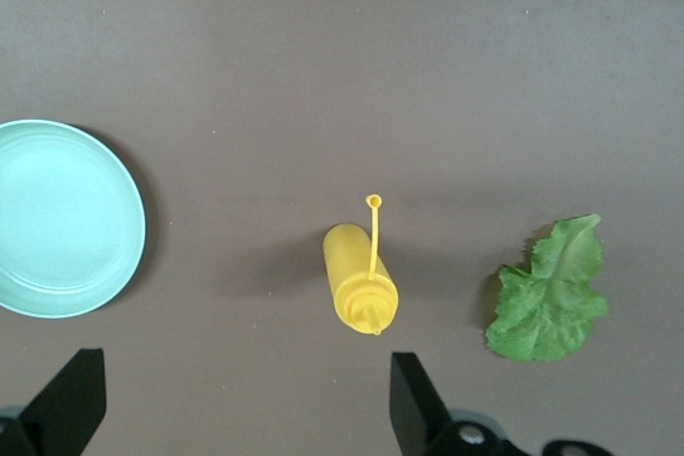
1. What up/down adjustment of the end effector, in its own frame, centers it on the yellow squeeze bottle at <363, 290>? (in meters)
0.037 m down
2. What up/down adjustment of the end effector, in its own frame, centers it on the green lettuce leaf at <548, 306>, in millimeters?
105 mm down
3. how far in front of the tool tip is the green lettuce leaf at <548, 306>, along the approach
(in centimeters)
32.7 cm
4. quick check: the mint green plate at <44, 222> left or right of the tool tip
left
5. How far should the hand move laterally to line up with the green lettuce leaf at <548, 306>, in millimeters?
289 mm right
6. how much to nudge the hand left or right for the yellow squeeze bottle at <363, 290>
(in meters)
0.070 m right
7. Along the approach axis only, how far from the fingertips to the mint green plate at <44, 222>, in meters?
0.328 m
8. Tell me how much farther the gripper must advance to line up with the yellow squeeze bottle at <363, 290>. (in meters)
0.184 m
